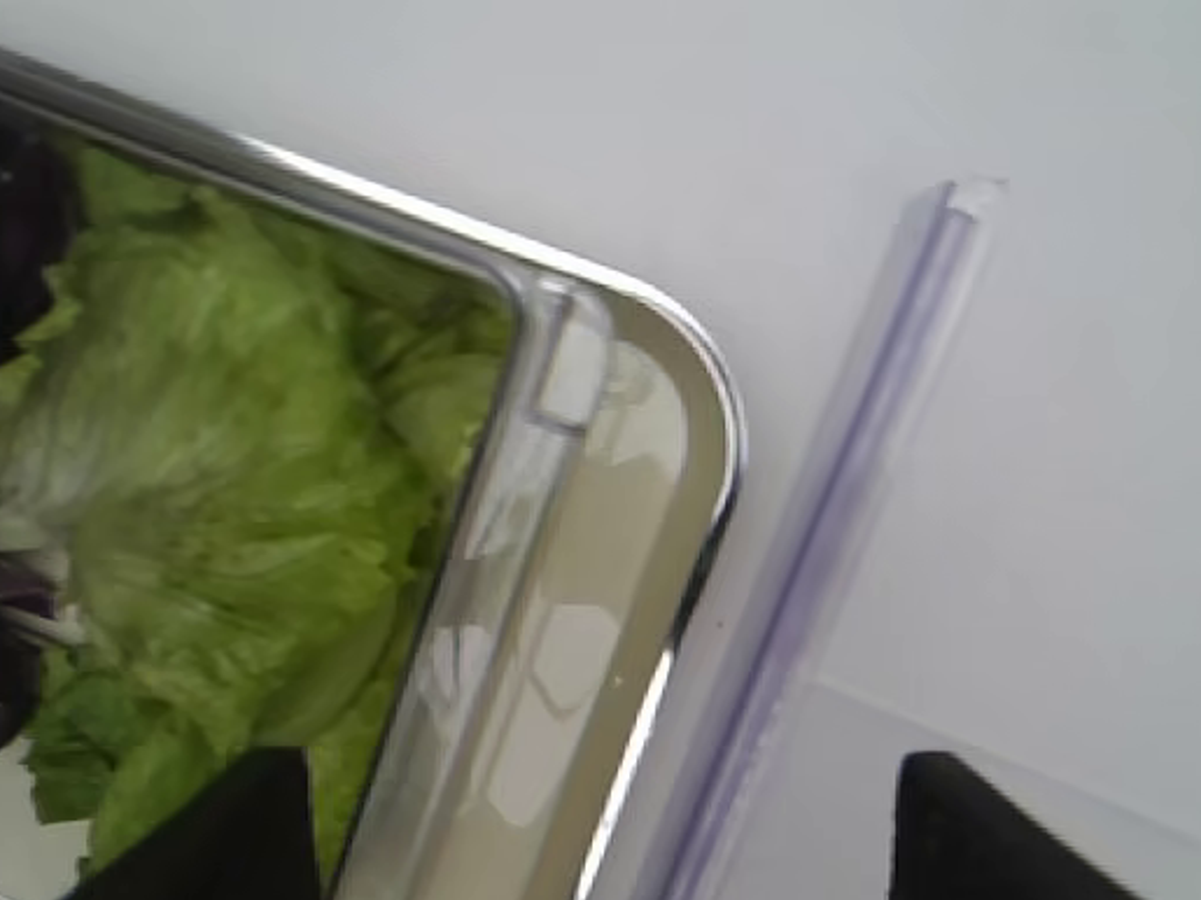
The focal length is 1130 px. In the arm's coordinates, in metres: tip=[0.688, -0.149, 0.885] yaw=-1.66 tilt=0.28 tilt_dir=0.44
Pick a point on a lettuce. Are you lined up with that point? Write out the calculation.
Lettuce: at (206, 465)
Spot straight below the gripper: (676, 617)
Offset right in the image ≈ -0.079 m
Offset up in the image ≈ 0.031 m
Image right, in the arm's axes = (cos(yaw), sin(yaw)) = (cos(-1.66), sin(-1.66)) = (-0.089, -0.996)
Image up, in the arm's axes = (-sin(yaw), cos(yaw)) = (0.996, -0.089)
Move = offset right · image right + offset up · image up = -0.079 · (-0.089, -0.996) + 0.031 · (0.996, -0.089) = (0.038, 0.076) m
Goal = tip + move = (0.688, -0.149) + (0.038, 0.076) = (0.726, -0.073) m
Distance to move = √(0.038² + 0.076²) = 0.085 m
Lined up (within 0.02 m)? 0.085 ≥ 0.02, so no
